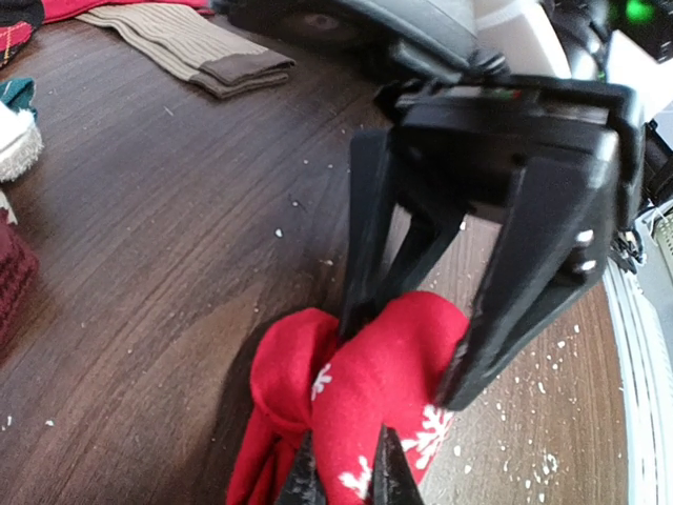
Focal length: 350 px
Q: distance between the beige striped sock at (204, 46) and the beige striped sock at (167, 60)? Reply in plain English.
~3.0 cm
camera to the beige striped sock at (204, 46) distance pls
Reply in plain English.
It's roughly 20.5 cm from the lens.
